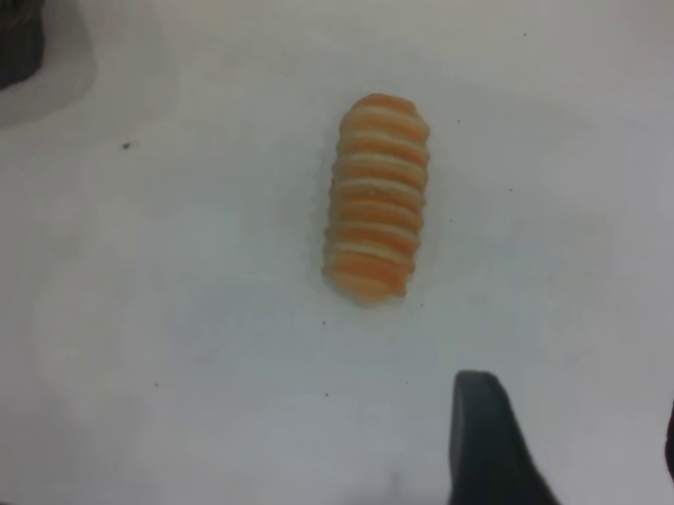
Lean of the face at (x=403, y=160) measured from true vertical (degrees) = 71°
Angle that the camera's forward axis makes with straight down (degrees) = 21°
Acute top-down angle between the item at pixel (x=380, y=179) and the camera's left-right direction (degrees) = 83°
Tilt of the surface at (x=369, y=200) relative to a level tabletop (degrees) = 6°
